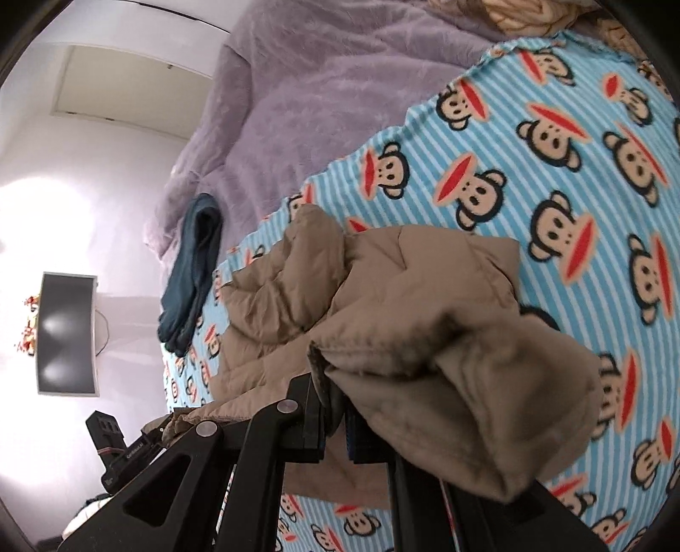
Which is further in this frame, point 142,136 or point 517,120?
point 142,136

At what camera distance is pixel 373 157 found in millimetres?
313

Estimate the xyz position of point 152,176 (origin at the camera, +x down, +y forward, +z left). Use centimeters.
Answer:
(-101.6, 175.9, 160.7)

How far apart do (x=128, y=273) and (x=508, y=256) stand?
6.487 feet

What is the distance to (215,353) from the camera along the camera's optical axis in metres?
0.528

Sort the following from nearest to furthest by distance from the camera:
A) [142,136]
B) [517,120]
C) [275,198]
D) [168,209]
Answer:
[517,120] → [275,198] → [168,209] → [142,136]

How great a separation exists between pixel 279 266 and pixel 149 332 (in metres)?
1.568

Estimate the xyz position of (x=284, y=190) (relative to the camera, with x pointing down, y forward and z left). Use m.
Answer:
(-0.174, 0.432, 0.084)

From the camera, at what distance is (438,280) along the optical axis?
212mm

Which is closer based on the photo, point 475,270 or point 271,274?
point 475,270

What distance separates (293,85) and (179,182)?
20.41 inches

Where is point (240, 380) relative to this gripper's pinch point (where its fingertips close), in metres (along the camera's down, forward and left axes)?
(0.106, 0.249, 0.147)

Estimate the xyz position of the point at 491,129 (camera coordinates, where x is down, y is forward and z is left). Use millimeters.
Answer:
(-182, 214, -179)

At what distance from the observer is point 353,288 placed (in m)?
0.280

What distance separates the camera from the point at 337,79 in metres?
0.376

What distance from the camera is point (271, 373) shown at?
328mm

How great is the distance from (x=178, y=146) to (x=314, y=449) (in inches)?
117.96

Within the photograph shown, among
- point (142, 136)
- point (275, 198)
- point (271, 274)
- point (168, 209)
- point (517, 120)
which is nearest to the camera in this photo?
point (517, 120)

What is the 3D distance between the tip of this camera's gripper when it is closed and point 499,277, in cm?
15.3

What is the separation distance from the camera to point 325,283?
29.3 centimetres

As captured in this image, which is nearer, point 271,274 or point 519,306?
point 519,306

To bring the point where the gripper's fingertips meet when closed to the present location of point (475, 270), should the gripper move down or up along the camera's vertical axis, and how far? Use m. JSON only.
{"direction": "up", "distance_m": 0.052}

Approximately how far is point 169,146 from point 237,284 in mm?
2619

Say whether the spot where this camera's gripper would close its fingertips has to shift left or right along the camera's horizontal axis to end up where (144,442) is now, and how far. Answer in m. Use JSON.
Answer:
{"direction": "left", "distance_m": 0.265}

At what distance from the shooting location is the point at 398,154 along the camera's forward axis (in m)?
0.290

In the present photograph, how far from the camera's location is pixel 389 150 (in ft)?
0.980

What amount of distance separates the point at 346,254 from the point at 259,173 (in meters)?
0.332
